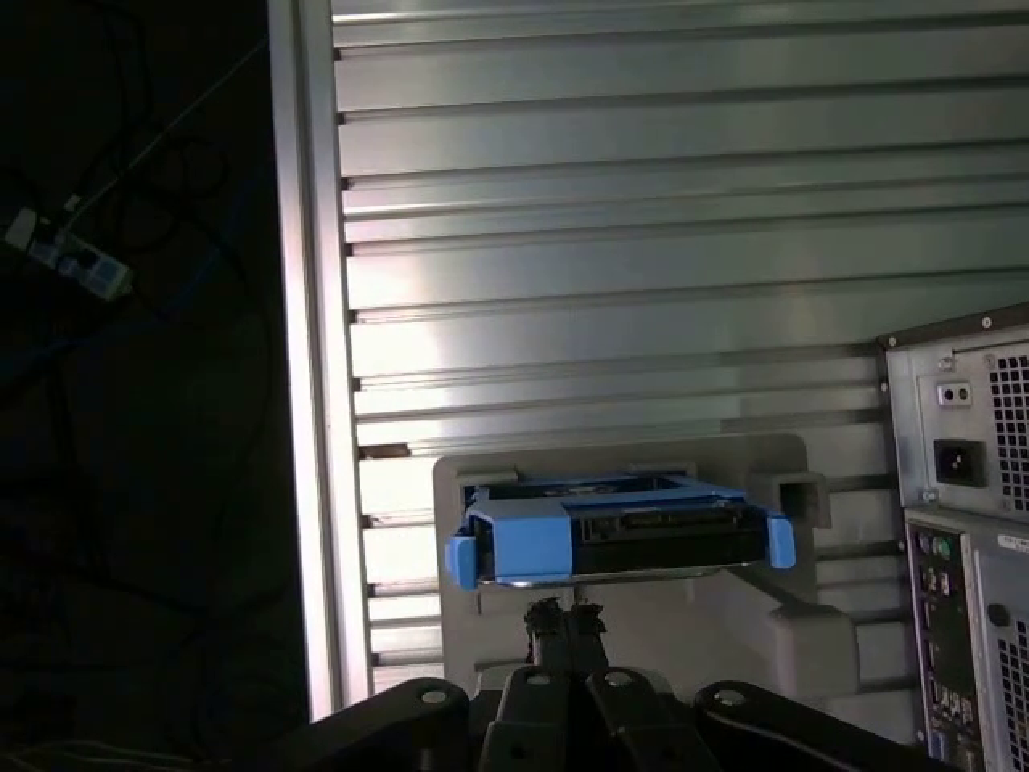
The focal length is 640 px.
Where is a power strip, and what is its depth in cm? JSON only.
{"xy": [73, 258], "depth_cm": 115.3}
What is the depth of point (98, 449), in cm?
115.2
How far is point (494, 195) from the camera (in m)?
0.377
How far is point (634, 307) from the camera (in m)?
0.376
